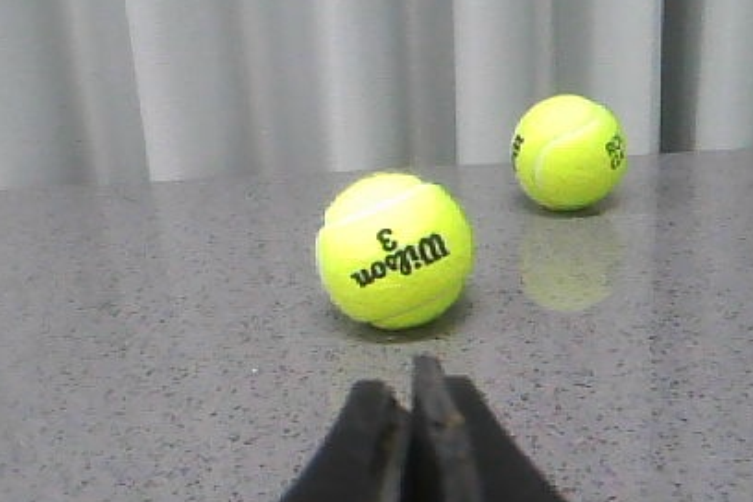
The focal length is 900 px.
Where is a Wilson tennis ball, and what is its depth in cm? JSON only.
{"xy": [394, 248], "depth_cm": 36.5}
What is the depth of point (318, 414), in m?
0.332
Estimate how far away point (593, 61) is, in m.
0.659
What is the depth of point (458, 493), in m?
0.088
